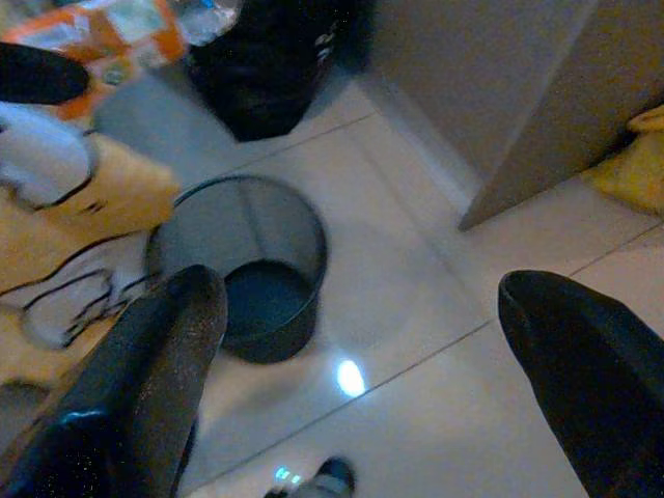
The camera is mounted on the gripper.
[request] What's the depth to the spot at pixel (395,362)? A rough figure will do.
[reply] Close to 71 cm.
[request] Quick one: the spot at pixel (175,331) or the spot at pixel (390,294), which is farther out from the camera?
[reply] The spot at pixel (390,294) is farther.
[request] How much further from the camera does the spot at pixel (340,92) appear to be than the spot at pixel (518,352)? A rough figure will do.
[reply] I'd say 86 cm.
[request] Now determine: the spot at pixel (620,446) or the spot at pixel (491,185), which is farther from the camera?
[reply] The spot at pixel (491,185) lies farther out.
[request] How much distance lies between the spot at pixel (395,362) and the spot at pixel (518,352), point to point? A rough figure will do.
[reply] About 64 cm apart.
